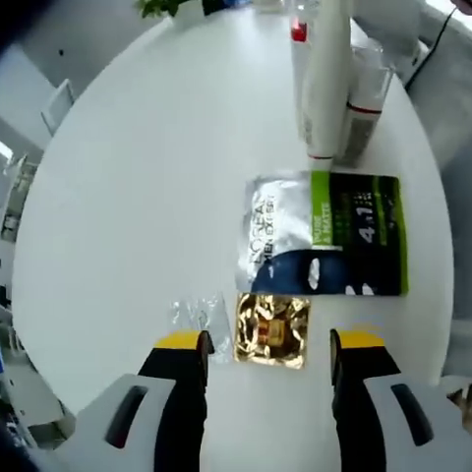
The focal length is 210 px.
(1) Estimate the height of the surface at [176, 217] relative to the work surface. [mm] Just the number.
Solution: 0
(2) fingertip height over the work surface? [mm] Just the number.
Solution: 53
